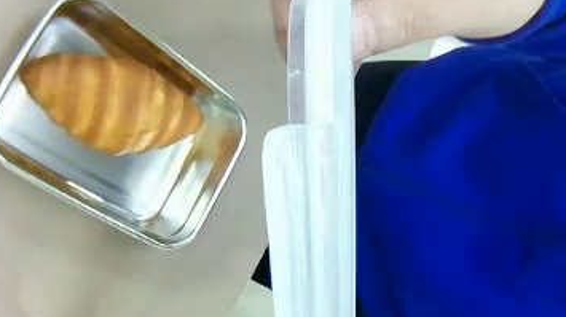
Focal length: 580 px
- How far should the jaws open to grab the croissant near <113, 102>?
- 0.070 m
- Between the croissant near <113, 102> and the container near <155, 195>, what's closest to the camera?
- the croissant
